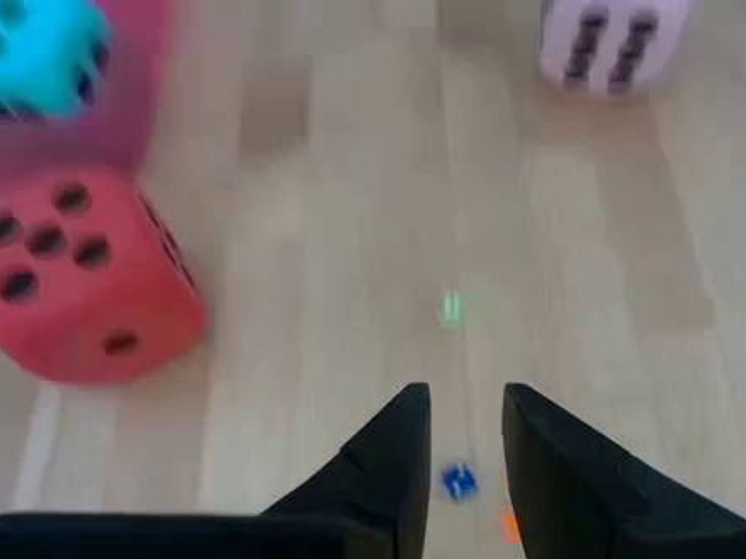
Question: Scanning the picture left to right like English text, which would you reach first, the red die at 85,298 or the pink die at 610,39?
Answer: the red die

Question: Should a rope on the pink die at 610,39 be pulled rightwards to centre it in the frame?
Answer: no

Question: If this photo were printed as a transparency, would the red die at 85,298 appear on the right or left when viewed face-up?
Answer: left

